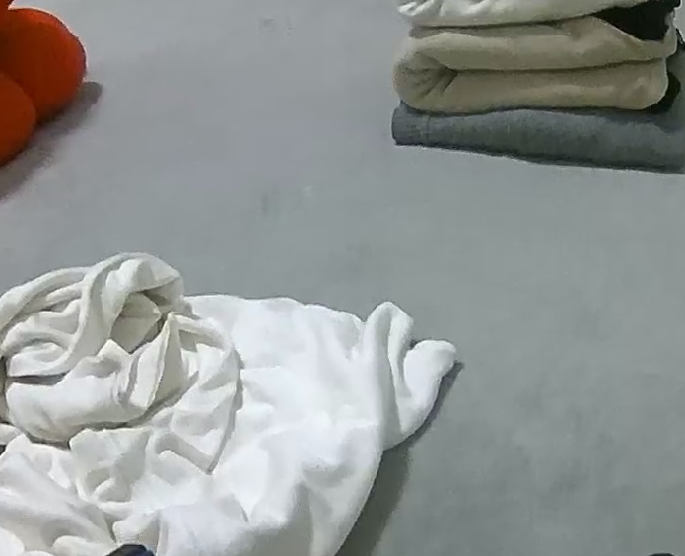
point (387, 275) distance from viewpoint: 39.5 centimeters
point (247, 46)-point (397, 139) closer to camera: Point (397, 139)
farther of point (369, 513) and point (468, 17): Point (468, 17)
point (208, 422) vs point (218, 135) nearer camera: Point (208, 422)
straight-line distance point (218, 135) to point (397, 139): 15.5 centimeters
